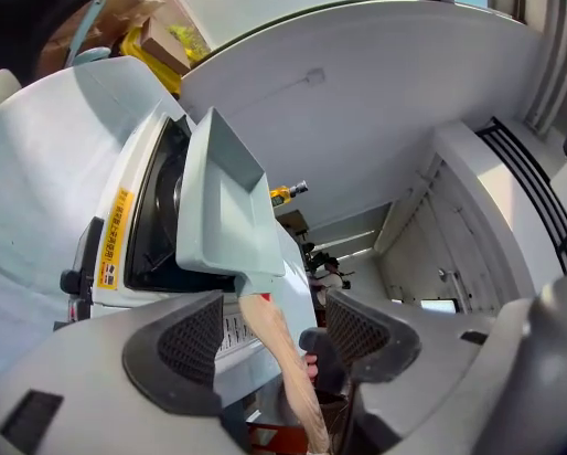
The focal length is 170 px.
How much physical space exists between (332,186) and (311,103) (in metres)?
0.975

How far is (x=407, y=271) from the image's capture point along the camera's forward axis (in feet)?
12.287

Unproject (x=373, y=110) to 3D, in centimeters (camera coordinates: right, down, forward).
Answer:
(70.5, -88.3, 102.2)

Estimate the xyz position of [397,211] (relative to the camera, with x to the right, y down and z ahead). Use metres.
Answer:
(2.213, -0.277, 2.876)

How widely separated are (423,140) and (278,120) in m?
1.570

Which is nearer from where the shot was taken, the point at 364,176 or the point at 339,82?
the point at 339,82

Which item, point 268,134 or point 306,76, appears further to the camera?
point 268,134

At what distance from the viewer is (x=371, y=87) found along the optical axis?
2.805ft

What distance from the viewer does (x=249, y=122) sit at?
97.4 cm

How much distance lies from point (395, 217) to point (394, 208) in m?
0.255

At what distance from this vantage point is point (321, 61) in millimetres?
691

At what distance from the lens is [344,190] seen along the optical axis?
6.149 feet

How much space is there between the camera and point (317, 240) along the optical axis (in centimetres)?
378.1

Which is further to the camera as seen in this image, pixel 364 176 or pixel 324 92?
pixel 364 176

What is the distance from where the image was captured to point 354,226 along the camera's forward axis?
3.521 meters

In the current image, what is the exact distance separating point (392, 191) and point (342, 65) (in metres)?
1.884

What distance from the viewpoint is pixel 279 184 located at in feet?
5.205
